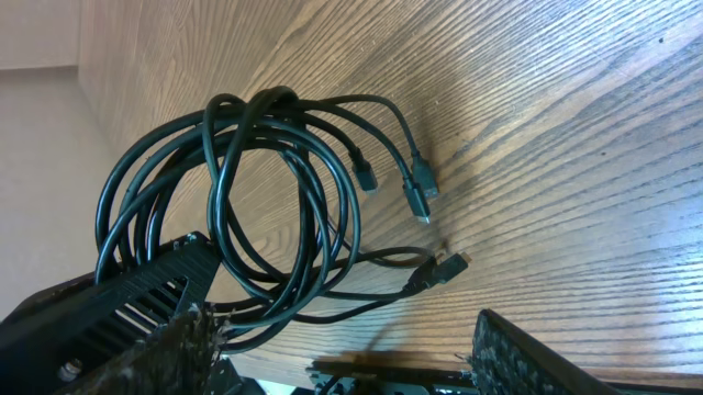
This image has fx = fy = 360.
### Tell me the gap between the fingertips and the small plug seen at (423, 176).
202 mm

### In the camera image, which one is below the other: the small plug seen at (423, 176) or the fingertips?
the fingertips

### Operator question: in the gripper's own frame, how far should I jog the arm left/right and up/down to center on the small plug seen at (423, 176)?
58 mm right, 32 mm down

